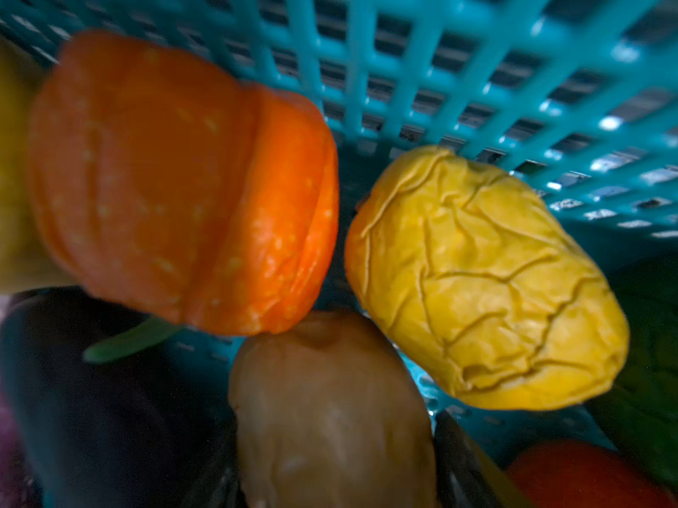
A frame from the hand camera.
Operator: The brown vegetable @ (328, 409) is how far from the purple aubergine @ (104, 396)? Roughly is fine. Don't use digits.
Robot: Seven centimetres
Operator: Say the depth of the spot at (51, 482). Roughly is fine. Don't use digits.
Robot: Eight centimetres
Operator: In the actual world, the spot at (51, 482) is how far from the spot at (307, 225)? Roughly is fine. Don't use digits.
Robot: Eleven centimetres
